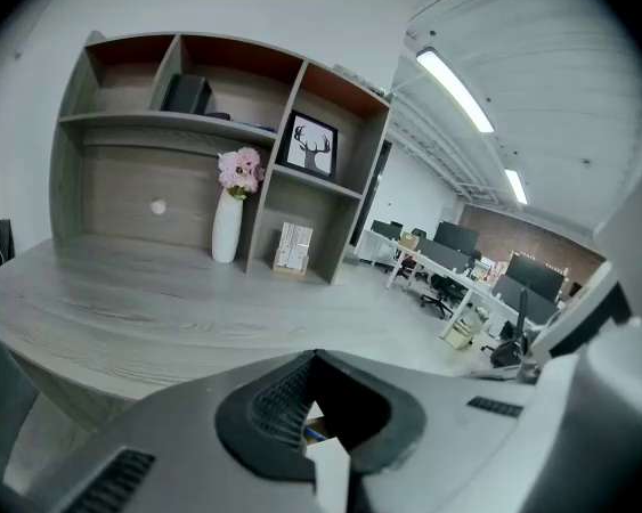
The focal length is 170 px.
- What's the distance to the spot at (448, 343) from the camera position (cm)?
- 171.0 cm
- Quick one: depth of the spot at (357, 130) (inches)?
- 19.5 in
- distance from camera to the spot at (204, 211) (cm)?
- 43.5 cm
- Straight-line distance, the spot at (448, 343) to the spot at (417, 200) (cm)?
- 341.1 cm
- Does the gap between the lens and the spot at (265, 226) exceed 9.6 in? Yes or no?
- yes
